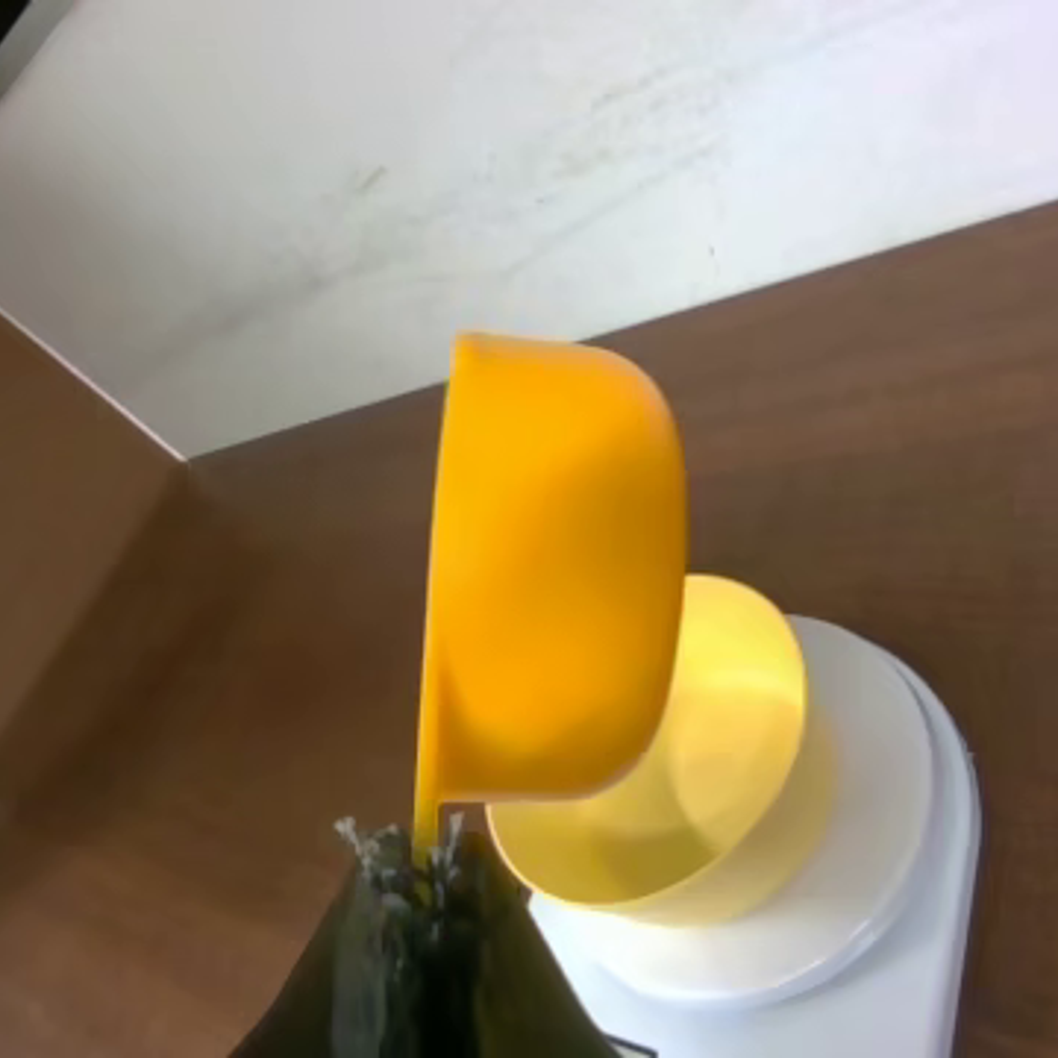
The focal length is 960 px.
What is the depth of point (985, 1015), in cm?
27.1
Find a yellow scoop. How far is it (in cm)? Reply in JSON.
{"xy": [556, 530], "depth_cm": 9.8}
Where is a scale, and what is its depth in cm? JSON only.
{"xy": [824, 974], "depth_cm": 27.5}
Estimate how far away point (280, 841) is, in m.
0.53
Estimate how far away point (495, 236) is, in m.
0.63
